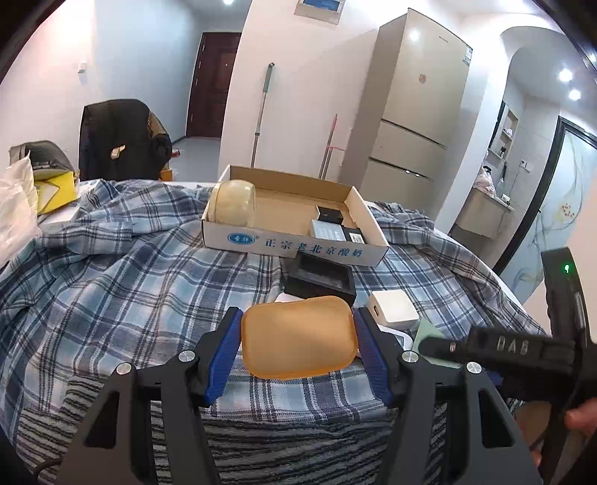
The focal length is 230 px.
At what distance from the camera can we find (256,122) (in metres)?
1.426

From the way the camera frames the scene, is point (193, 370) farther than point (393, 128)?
No

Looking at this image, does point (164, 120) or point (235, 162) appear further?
point (164, 120)

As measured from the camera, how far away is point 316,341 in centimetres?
10.1

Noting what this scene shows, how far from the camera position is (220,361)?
7.6 cm

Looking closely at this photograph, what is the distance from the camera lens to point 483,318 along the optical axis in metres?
0.264

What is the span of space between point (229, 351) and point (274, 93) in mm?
1680

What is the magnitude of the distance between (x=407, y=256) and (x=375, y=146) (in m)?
1.033

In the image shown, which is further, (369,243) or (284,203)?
(284,203)

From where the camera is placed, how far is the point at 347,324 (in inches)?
4.14

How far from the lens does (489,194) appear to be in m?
1.378

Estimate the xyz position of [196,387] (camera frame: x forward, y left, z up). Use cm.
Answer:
(6.0, 3.3, -4.4)

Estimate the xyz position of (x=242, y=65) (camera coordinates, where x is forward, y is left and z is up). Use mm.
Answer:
(1156, 382, 1278)

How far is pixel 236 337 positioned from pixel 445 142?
62.45 inches

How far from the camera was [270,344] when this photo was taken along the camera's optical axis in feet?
0.329

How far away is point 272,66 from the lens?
46.71 inches

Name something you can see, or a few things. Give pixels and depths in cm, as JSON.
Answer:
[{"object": "fridge", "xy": [414, 126], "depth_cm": 106.8}, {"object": "plaid cloth", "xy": [111, 283], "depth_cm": 17.1}, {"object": "dark jacket", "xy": [119, 137], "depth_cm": 89.6}, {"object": "cream round tin", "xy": [233, 203], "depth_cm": 24.3}, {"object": "orange translucent case", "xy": [297, 335], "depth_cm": 10.2}, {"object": "open cardboard box", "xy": [294, 246], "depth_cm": 27.1}]

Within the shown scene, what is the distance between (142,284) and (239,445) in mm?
181
